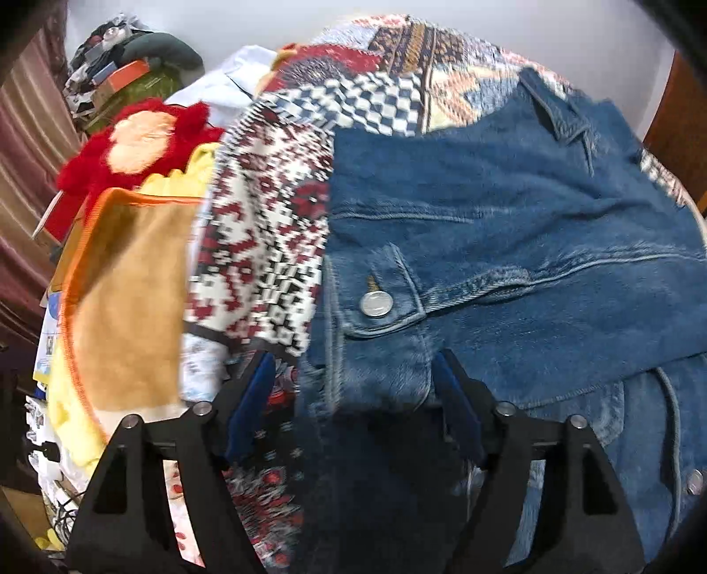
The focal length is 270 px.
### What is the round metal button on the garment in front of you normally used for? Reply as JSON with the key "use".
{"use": "fastening clothing"}

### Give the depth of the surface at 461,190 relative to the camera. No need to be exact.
18 centimeters

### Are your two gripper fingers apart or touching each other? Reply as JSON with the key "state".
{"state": "apart"}

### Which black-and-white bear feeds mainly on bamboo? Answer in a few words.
The giant panda

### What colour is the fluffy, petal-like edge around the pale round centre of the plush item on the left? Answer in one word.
Red

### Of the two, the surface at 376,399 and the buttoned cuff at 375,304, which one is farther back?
The buttoned cuff at 375,304

